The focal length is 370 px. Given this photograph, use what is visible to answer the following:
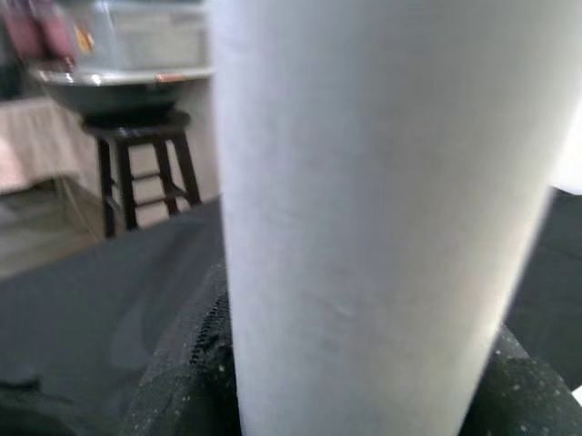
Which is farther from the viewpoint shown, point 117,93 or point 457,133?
point 117,93

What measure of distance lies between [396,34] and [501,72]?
0.046 ft

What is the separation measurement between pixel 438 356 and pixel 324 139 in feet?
0.138

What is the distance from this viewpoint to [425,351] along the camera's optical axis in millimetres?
61

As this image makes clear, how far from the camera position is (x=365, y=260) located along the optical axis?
5.3 cm

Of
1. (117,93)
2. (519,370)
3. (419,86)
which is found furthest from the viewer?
(117,93)

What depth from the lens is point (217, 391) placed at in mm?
62

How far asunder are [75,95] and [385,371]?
3.262 ft

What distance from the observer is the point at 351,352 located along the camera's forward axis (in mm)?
61

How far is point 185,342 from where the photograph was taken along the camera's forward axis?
0.063 meters

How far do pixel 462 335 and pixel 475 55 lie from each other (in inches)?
1.73

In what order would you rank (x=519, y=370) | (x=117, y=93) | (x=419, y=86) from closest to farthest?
(x=419, y=86)
(x=519, y=370)
(x=117, y=93)

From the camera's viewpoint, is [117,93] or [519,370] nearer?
[519,370]

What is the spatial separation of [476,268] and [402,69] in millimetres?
32

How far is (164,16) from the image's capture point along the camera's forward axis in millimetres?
876

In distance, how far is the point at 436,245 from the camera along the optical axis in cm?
5.2

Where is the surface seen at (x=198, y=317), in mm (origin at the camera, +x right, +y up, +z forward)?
(-16, -19, 67)

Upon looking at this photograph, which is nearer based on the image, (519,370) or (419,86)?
(419,86)

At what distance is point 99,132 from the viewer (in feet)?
2.970

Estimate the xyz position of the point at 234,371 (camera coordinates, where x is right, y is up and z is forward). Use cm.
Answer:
(-1.0, -2.8, 6.4)

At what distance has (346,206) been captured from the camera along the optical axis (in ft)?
0.165

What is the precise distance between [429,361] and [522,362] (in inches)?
0.74

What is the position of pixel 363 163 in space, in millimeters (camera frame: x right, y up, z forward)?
(10, 6, 48)
